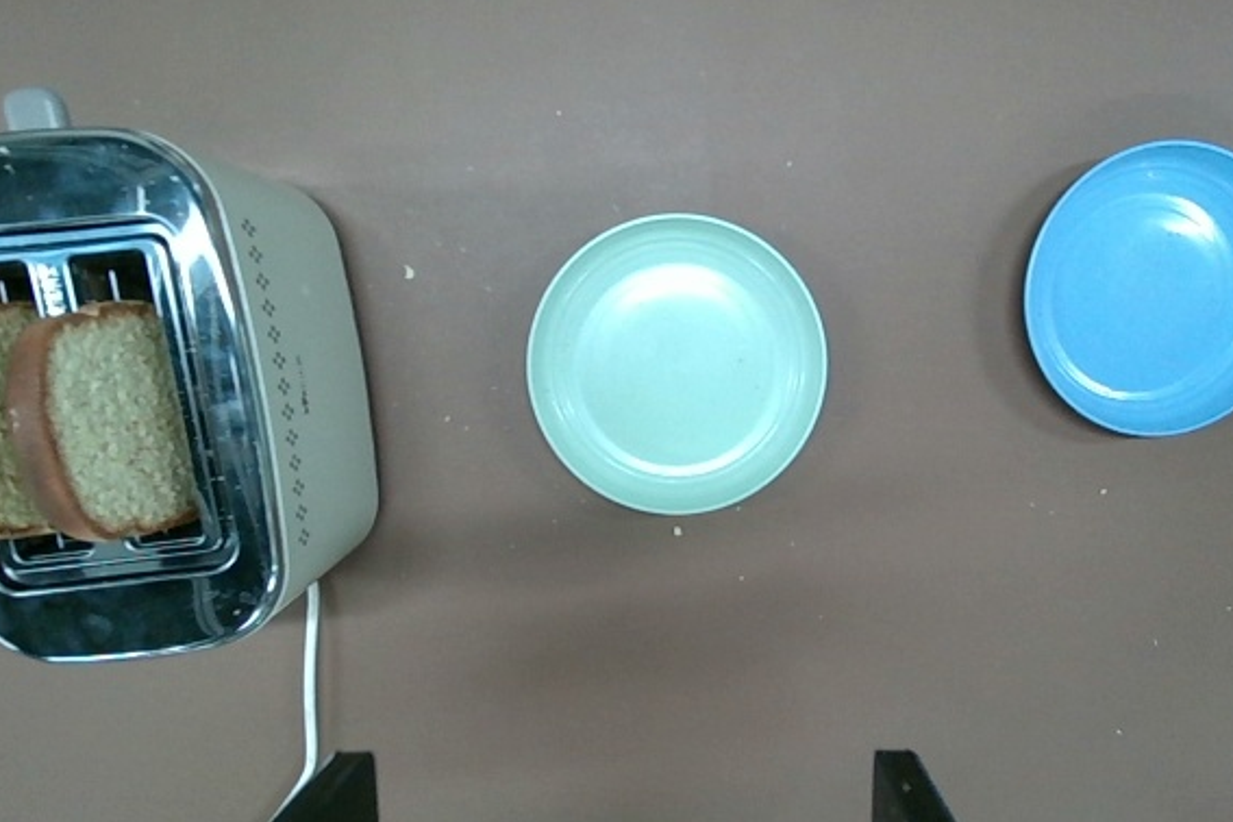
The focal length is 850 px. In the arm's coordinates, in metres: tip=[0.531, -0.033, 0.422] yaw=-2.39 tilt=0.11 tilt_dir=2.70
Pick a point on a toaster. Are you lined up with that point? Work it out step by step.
Toaster: at (92, 214)
Going straight down, the gripper lands at: (642, 426)
Offset right in the picture ≈ -0.242 m
Offset up in the picture ≈ 0.130 m
Picture right, in the arm's axes = (cos(yaw), sin(yaw)) = (cos(-2.39), sin(-2.39)) = (-0.731, -0.683)
Picture up, in the arm's axes = (-sin(yaw), cos(yaw)) = (0.683, -0.731)
Move = offset right * picture right + offset up * picture up = -0.242 * (-0.731, -0.683) + 0.130 * (0.683, -0.731) = (0.266, 0.070) m
Target = tip + move = (0.531, -0.033) + (0.266, 0.070) = (0.797, 0.037) m
Length of the move = sqrt(0.266^2 + 0.070^2) = 0.275 m
Lined up (within 0.02 m)? 0.275 >= 0.02, so no
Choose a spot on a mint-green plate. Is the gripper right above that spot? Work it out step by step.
Mint-green plate: at (677, 338)
Going straight down, the gripper lands at: (642, 426)
Offset right in the picture ≈ 0.025 m
Offset up in the picture ≈ 0.060 m
Picture right, in the arm's axes = (cos(yaw), sin(yaw)) = (cos(-2.39), sin(-2.39)) = (-0.731, -0.683)
Picture up, in the arm's axes = (-sin(yaw), cos(yaw)) = (0.683, -0.731)
Move = offset right * picture right + offset up * picture up = 0.025 * (-0.731, -0.683) + 0.060 * (0.683, -0.731) = (0.023, -0.061) m
Target = tip + move = (0.531, -0.033) + (0.023, -0.061) = (0.554, -0.094) m
Length of the move = sqrt(0.023^2 + (-0.061)^2) = 0.065 m
Lined up (within 0.02 m)? 0.065 >= 0.02, so no
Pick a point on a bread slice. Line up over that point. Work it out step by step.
Bread slice: at (92, 392)
Going straight down, the gripper lands at: (642, 426)
Offset right in the picture ≈ -0.237 m
Offset up in the picture ≈ 0.054 m
Picture right, in the arm's axes = (cos(yaw), sin(yaw)) = (cos(-2.39), sin(-2.39)) = (-0.731, -0.683)
Picture up, in the arm's axes = (-sin(yaw), cos(yaw)) = (0.683, -0.731)
Move = offset right * picture right + offset up * picture up = -0.237 * (-0.731, -0.683) + 0.054 * (0.683, -0.731) = (0.210, 0.122) m
Target = tip + move = (0.531, -0.033) + (0.210, 0.122) = (0.741, 0.089) m
Length of the move = sqrt(0.210^2 + 0.122^2) = 0.243 m
Already lined up (within 0.02 m)? 0.243 >= 0.02, so no
